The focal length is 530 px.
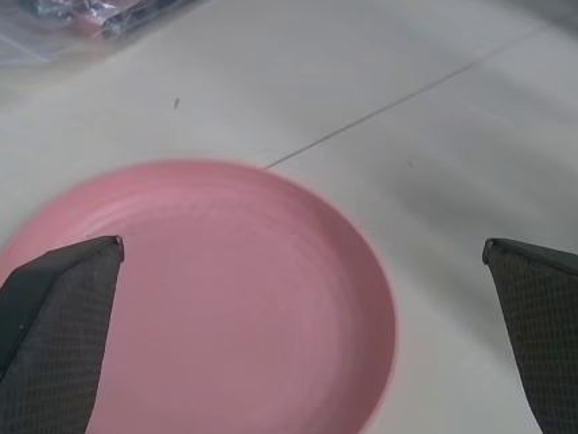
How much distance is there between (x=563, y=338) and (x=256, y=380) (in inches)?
7.39

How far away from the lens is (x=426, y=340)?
282 millimetres

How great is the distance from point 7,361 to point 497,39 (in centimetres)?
58.3

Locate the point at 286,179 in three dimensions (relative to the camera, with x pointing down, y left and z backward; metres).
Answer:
(-0.023, 0.002, -0.326)

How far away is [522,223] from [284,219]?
0.160m

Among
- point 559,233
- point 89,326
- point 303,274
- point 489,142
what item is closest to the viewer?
point 89,326

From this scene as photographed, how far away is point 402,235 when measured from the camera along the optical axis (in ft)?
1.095

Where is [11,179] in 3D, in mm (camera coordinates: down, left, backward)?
(-23, 174, -322)

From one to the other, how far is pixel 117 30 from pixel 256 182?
0.224 meters

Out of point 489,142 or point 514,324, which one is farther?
point 489,142

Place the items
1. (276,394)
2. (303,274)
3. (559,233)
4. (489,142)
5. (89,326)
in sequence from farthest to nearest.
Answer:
(489,142)
(559,233)
(303,274)
(276,394)
(89,326)

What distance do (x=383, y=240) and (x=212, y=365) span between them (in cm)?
13.3

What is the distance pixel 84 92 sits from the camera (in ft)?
1.289

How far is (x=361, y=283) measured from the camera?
0.289 meters

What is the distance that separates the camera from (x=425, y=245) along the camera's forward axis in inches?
12.98

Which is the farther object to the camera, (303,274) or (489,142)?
(489,142)

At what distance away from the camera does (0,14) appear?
0.451 metres

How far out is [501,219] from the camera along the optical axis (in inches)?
14.07

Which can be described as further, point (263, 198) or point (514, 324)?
point (263, 198)

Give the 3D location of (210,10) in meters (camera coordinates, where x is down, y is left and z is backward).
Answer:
(-0.200, 0.075, -0.508)

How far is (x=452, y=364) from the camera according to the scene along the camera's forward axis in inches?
10.78

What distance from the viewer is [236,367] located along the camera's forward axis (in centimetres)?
25.4

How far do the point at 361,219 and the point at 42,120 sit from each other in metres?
0.232
